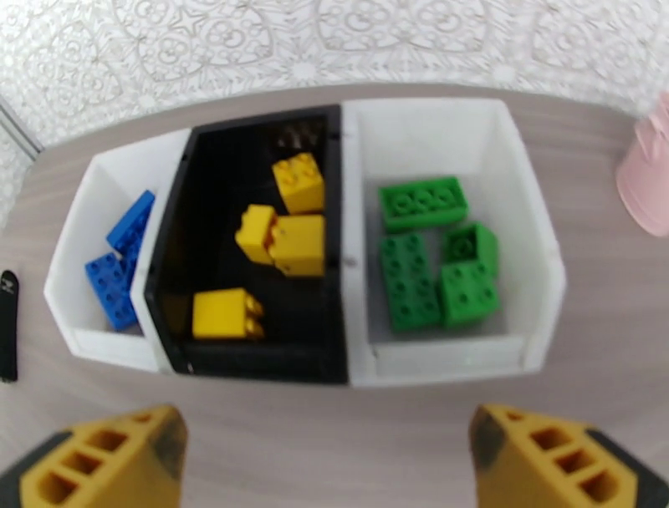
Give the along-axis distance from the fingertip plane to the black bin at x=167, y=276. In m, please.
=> 0.117 m
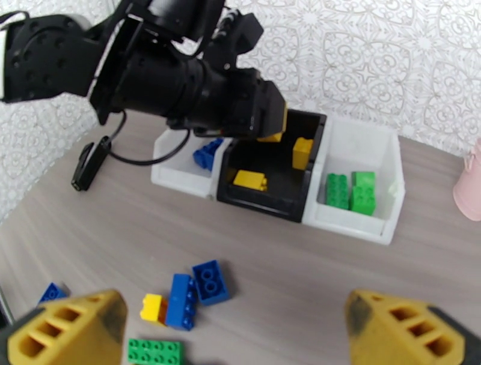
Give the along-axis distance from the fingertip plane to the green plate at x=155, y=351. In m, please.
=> 0.049 m
